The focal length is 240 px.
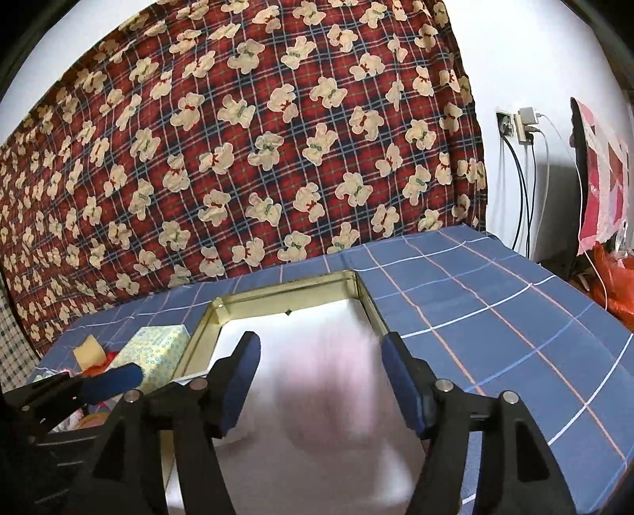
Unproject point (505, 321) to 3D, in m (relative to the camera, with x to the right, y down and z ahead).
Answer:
(0.219, 0.058, 0.223)

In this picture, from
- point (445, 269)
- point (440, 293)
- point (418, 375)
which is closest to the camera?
point (418, 375)

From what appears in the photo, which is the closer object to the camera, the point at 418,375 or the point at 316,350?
the point at 418,375

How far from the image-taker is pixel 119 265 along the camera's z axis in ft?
1.42

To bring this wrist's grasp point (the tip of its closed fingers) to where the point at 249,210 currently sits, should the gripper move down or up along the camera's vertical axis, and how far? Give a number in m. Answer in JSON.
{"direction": "up", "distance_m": 0.160}

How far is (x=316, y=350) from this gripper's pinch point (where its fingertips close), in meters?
0.13

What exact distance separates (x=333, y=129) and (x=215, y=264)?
1.216 ft

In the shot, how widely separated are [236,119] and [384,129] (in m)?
0.29

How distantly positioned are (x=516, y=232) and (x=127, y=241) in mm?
1026

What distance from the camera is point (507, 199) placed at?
1.686 ft

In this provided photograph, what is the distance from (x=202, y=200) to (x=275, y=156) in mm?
167

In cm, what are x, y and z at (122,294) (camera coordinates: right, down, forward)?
(-50.8, 5.6, 47.1)

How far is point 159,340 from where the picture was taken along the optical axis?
229mm

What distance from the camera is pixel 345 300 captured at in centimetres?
32.0

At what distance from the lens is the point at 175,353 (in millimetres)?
230

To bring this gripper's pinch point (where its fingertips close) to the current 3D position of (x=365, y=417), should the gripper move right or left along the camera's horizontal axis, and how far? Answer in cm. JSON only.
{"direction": "right", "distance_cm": 3.6}

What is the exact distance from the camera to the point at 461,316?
0.26 m

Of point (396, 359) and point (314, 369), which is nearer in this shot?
point (396, 359)

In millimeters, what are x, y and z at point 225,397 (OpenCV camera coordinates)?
(-32, 43, 71)

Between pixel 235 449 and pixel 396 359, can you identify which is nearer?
pixel 396 359

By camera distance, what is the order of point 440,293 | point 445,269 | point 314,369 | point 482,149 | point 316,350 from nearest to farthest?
point 314,369 → point 316,350 → point 440,293 → point 445,269 → point 482,149

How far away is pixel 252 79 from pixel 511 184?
2.286ft

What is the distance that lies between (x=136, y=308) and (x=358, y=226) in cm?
54.1

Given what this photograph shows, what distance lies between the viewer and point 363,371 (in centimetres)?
21.5

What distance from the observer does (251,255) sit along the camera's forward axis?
0.50 metres

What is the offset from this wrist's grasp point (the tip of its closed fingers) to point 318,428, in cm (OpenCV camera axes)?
(-0.3, 8.9, 3.7)

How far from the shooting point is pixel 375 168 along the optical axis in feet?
1.49
